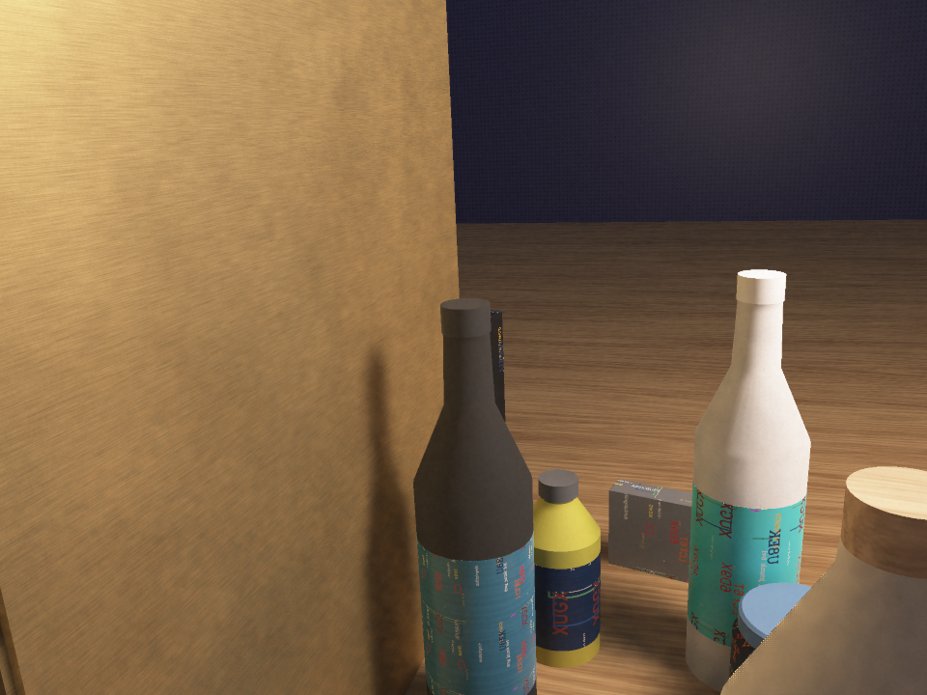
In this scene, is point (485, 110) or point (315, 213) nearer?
point (315, 213)

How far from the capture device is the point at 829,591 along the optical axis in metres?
0.210

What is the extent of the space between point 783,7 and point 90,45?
2.924 m

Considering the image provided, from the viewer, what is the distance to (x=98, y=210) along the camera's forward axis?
0.273 m

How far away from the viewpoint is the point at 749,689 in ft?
0.737

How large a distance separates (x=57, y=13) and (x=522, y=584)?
392mm

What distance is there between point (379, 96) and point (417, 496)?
0.251 metres

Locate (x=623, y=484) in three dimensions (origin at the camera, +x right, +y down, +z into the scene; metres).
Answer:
(0.148, 0.126, 0.730)

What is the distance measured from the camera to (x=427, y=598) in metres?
0.505

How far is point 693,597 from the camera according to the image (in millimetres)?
578

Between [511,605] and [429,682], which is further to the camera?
[429,682]

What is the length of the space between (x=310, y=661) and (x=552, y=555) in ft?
0.680

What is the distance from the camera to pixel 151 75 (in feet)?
0.968

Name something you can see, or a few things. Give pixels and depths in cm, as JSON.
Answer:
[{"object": "bottle", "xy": [474, 527], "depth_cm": 47.1}]

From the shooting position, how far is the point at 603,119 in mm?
2956

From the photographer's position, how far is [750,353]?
1.706ft

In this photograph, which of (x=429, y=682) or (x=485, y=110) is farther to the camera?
(x=485, y=110)

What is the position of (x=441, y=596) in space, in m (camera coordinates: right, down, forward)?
(-0.014, 0.155, 0.492)
